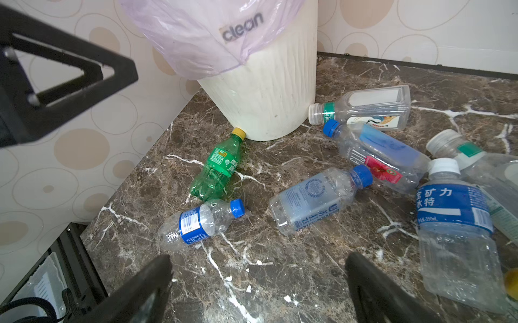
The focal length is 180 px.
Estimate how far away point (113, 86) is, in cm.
13.2
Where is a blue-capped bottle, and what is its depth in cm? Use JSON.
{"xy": [197, 224], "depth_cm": 31.2}
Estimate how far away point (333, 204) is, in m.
0.26
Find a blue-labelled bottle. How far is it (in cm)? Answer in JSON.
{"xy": [461, 271], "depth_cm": 22.4}
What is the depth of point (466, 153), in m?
0.25
